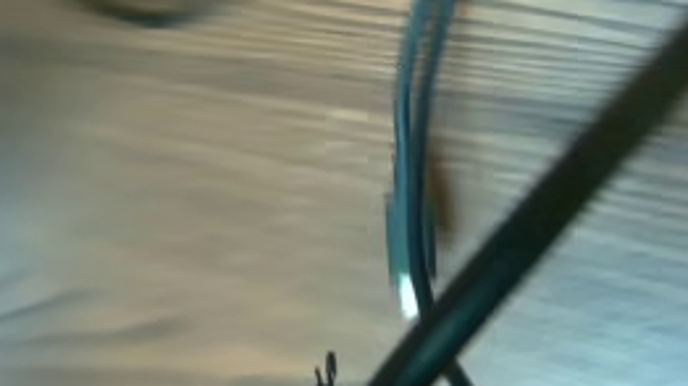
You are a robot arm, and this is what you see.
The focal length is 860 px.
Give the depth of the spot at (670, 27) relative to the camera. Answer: Approximately 19.3cm.
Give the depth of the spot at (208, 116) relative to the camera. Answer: Approximately 26.0cm.
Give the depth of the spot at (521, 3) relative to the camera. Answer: Approximately 20.7cm.
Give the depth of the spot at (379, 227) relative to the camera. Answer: Approximately 24.4cm.
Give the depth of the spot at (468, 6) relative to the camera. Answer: Approximately 21.3cm.
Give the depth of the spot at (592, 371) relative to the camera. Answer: Approximately 22.6cm.
